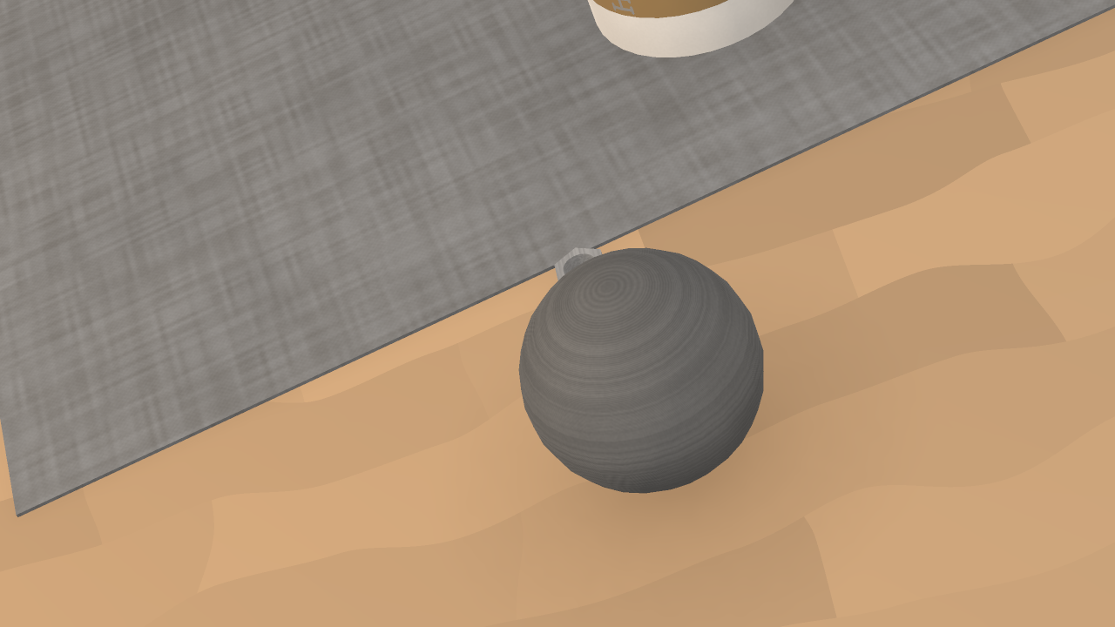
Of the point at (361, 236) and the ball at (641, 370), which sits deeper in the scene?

The point at (361, 236).

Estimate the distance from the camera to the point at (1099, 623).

~436 mm.

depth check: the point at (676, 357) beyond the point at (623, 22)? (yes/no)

No.

